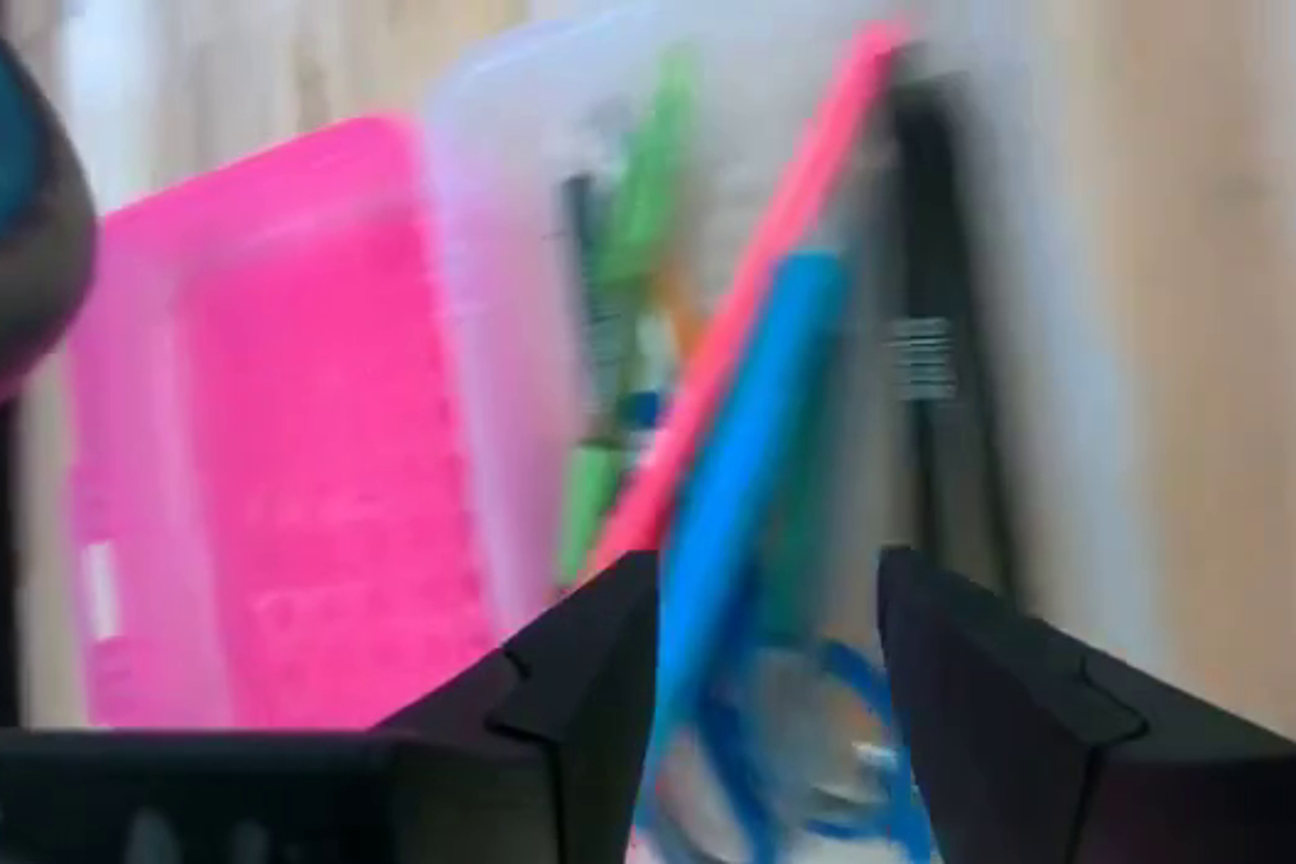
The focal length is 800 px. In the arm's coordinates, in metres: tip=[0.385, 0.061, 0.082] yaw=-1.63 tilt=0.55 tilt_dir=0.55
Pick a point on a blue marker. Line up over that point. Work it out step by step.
Blue marker: pixel (744, 492)
Spot straight below the gripper: (862, 563)
Error right in the image ≈ -0.022 m
Error up in the image ≈ 0.017 m
Image right, in the arm's axes = (cos(yaw), sin(yaw)) = (cos(-1.63), sin(-1.63)) = (-0.059, -0.998)
Image up, in the arm's axes = (-sin(yaw), cos(yaw)) = (0.998, -0.059)
Move = error right × image right + error up × image up = -0.022 × (-0.059, -0.998) + 0.017 × (0.998, -0.059) = (0.018, 0.021) m
Target = tip + move = (0.385, 0.061) + (0.018, 0.021) = (0.403, 0.082) m
Length of the move = √(0.018² + 0.021²) = 0.028 m
Lined up already (within 0.02 m)? 0.028 ≥ 0.02, so no
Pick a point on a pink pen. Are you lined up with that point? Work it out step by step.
Pink pen: pixel (754, 271)
Spot straight below the gripper: (862, 563)
Error right in the image ≈ -0.020 m
Error up in the image ≈ 0.067 m
Image right, in the arm's axes = (cos(yaw), sin(yaw)) = (cos(-1.63), sin(-1.63)) = (-0.059, -0.998)
Image up, in the arm's axes = (-sin(yaw), cos(yaw)) = (0.998, -0.059)
Move = error right × image right + error up × image up = -0.020 × (-0.059, -0.998) + 0.067 × (0.998, -0.059) = (0.068, 0.016) m
Target = tip + move = (0.385, 0.061) + (0.068, 0.016) = (0.453, 0.077) m
Length of the move = √(0.068² + 0.016²) = 0.070 m
Lined up (within 0.02 m)? 0.070 ≥ 0.02, so no
